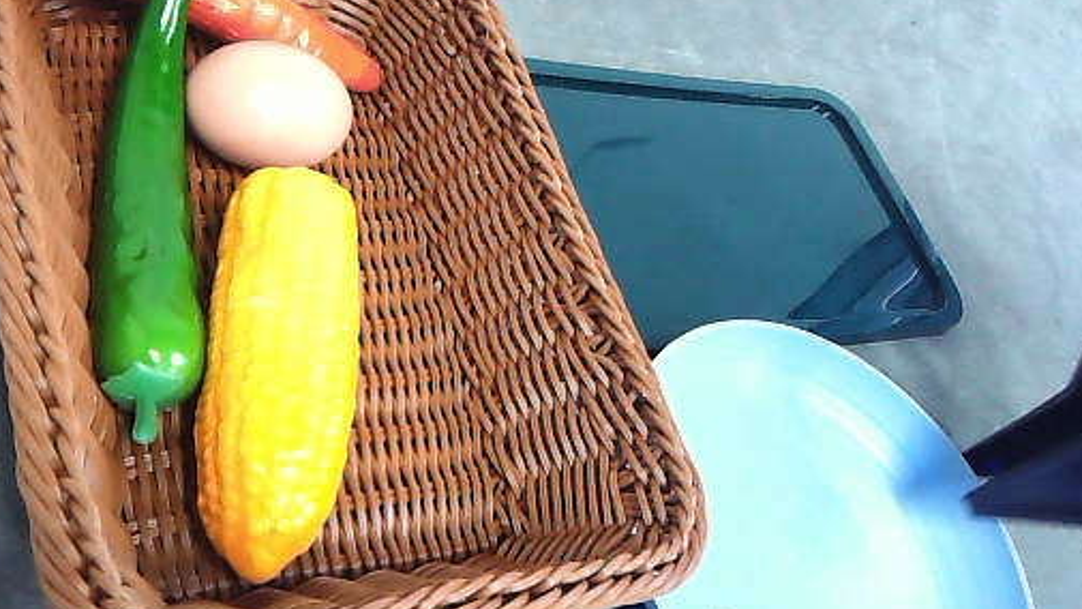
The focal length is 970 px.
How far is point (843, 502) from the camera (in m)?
0.428
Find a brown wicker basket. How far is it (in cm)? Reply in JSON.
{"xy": [551, 419], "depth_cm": 33.9}
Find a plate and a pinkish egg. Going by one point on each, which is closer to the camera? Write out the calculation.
Plate: at (840, 547), depth ≈ 41.4 cm
Pinkish egg: at (266, 106), depth ≈ 33.7 cm
Depths: 33.7 < 41.4
Closer to the camera: pinkish egg
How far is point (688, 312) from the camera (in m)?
0.449
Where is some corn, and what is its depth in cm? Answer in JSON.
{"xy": [279, 395], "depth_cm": 27.8}
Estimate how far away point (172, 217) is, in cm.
30.6
